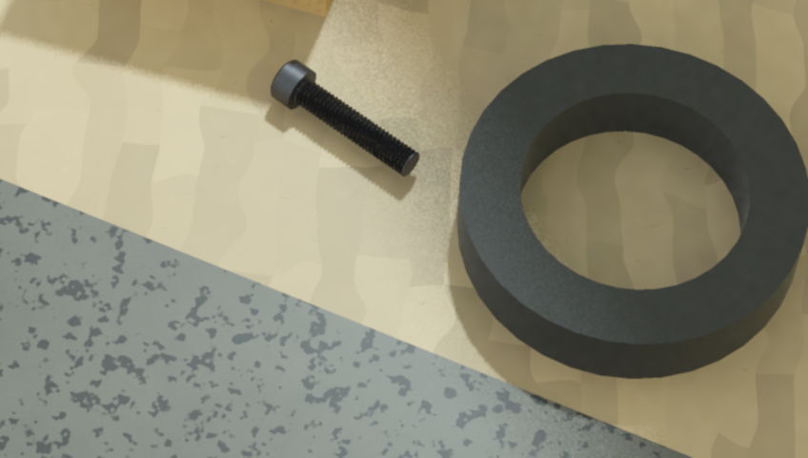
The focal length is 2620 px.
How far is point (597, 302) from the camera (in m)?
0.842
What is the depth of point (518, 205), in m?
0.860
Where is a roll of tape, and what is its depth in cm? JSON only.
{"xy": [606, 313], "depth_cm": 84.0}
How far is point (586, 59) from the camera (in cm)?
89.0
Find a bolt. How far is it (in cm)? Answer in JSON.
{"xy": [340, 116], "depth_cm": 89.0}
